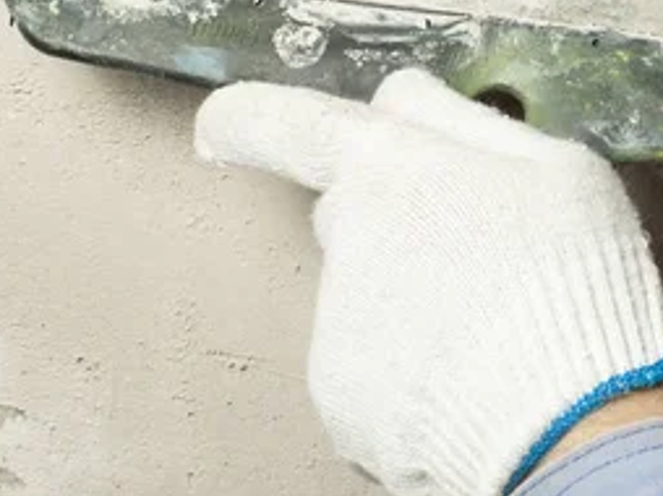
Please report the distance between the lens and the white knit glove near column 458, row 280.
Approximately 79.6 centimeters

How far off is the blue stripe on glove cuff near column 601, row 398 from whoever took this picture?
Approximately 76.6 centimeters

